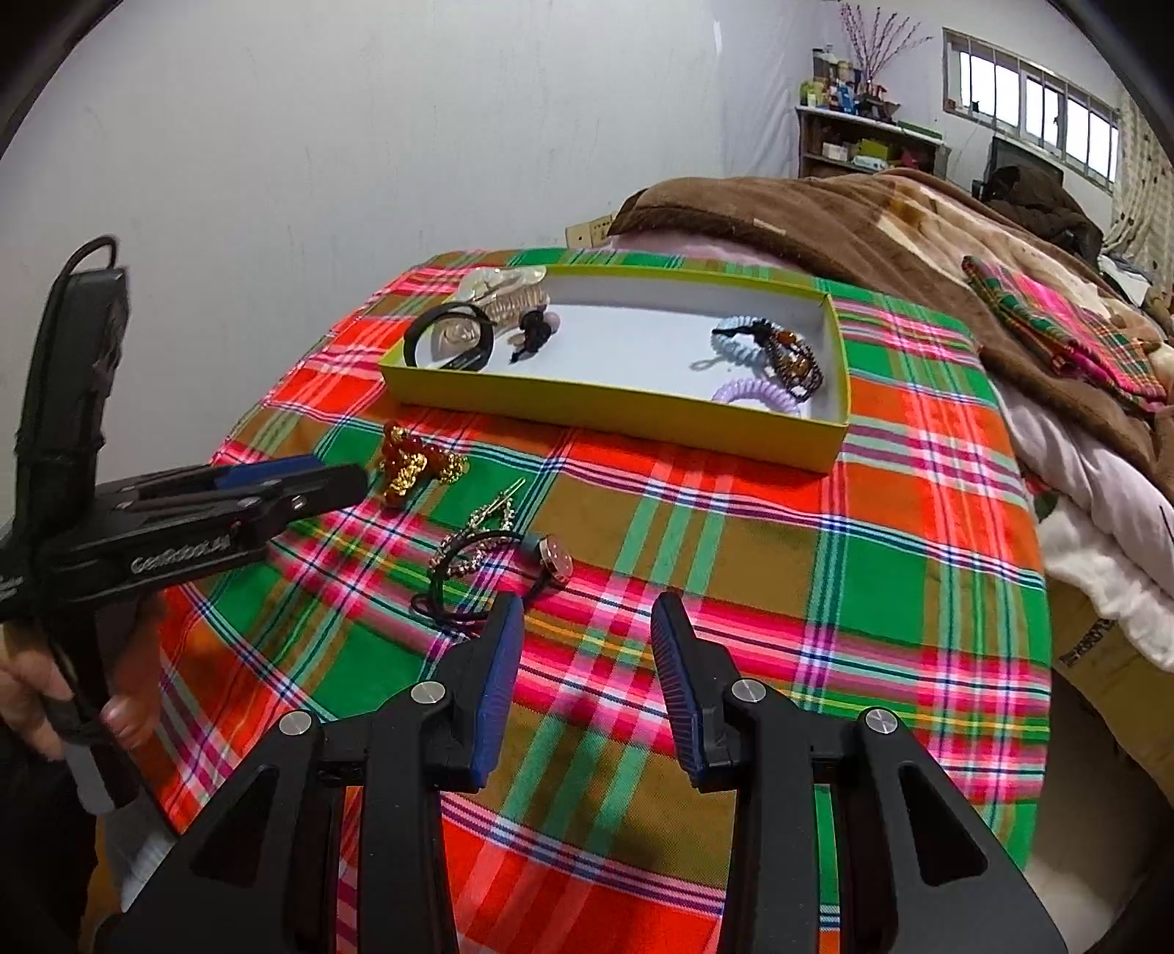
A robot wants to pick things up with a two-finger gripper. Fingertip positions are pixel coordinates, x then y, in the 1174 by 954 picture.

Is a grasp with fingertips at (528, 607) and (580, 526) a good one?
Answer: Yes

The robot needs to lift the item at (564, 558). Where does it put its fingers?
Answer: [[509, 589], [599, 544]]

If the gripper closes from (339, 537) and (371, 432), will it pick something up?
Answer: No

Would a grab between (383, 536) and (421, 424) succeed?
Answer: Yes

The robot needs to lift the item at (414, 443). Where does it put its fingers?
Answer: [[379, 465], [450, 473]]

